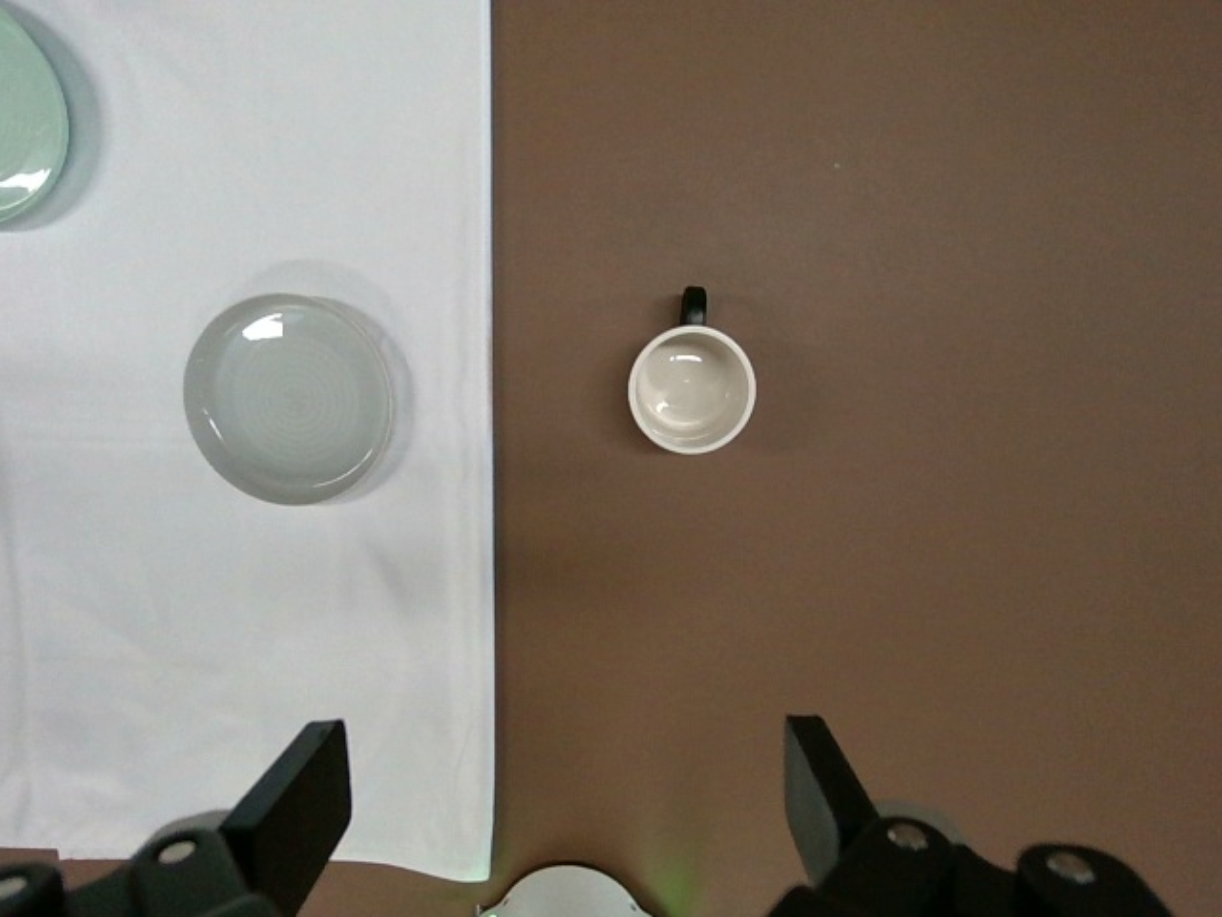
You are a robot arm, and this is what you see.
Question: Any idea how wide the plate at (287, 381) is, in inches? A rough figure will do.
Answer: 7 inches

